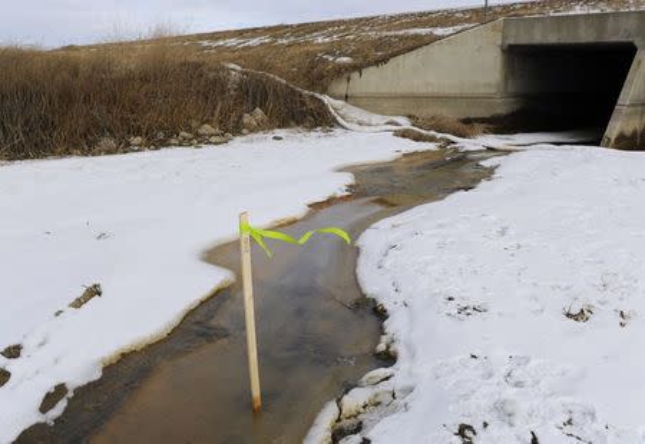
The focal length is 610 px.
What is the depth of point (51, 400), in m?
4.27
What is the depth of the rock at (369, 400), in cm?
421.5
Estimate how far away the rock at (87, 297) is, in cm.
541.8
